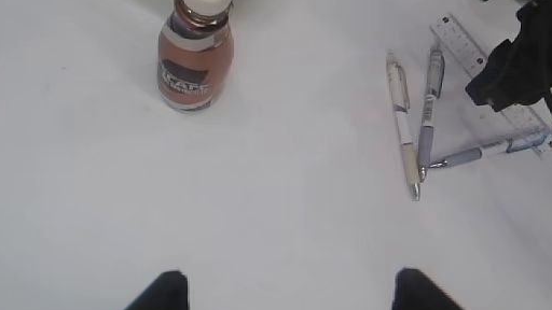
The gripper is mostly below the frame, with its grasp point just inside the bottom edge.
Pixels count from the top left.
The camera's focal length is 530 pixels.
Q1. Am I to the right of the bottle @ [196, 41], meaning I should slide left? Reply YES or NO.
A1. YES.

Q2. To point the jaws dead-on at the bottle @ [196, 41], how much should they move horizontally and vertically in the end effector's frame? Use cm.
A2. left: 6.3, up: 2.4

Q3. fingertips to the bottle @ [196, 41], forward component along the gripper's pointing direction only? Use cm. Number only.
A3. 26.5

